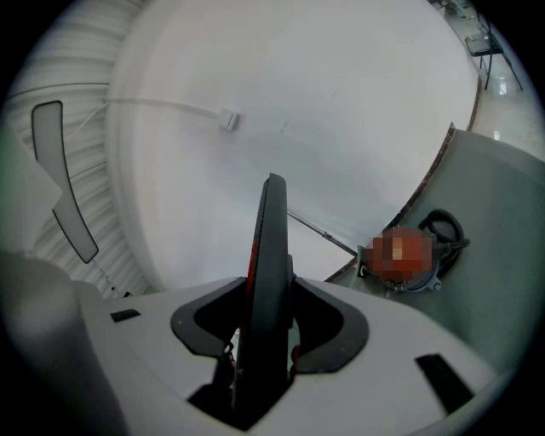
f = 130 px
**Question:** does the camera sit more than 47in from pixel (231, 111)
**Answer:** No

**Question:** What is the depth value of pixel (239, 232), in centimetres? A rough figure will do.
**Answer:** Looks like 93cm.

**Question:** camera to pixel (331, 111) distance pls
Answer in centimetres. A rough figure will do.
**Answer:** Somewhere near 49cm.

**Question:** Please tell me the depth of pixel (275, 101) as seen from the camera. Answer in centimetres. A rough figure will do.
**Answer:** Pixel (275, 101) sits about 49cm away.

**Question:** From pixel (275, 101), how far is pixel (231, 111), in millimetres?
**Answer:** 214mm

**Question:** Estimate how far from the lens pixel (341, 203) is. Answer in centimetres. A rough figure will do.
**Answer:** Somewhere near 75cm.

